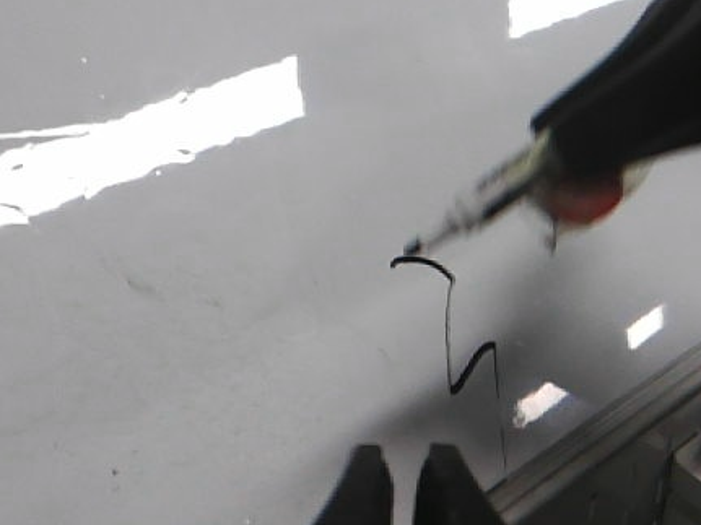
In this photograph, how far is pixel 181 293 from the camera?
322 mm

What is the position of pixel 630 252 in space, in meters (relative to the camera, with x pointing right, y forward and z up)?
(0.149, 0.419, 0.005)

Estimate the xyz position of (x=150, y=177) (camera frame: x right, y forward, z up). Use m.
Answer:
(-0.081, 0.332, 0.034)

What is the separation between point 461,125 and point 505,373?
0.126 metres

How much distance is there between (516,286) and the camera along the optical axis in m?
0.384

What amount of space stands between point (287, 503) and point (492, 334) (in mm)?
124

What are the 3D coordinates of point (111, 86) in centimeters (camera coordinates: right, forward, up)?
(-9.7, 33.7, 7.1)

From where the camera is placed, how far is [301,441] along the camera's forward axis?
0.319m

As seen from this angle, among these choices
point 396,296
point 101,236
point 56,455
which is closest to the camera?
point 56,455

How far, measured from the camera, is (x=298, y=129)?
0.365m

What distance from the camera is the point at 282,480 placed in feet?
1.022

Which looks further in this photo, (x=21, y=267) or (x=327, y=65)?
(x=327, y=65)

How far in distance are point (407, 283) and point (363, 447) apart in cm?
25.5

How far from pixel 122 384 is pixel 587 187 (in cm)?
18.1

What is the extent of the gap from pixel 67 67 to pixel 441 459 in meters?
0.279

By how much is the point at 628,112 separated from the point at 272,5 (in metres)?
0.195

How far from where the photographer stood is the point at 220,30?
1.196 ft

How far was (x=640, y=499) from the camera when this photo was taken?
536 mm

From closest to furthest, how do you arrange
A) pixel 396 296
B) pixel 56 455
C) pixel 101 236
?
pixel 56 455
pixel 101 236
pixel 396 296

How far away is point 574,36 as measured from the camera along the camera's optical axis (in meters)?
0.450

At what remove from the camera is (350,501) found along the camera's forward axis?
0.305 feet
